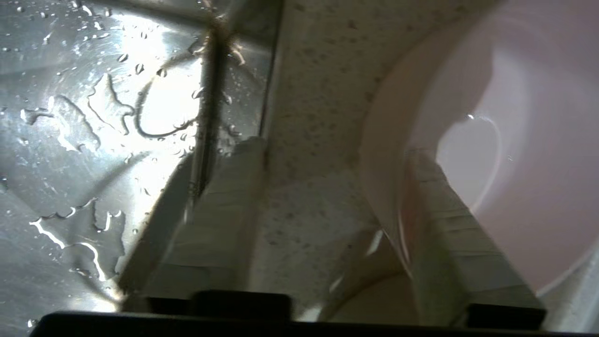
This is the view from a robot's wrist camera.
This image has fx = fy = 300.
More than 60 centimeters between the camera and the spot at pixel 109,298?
no

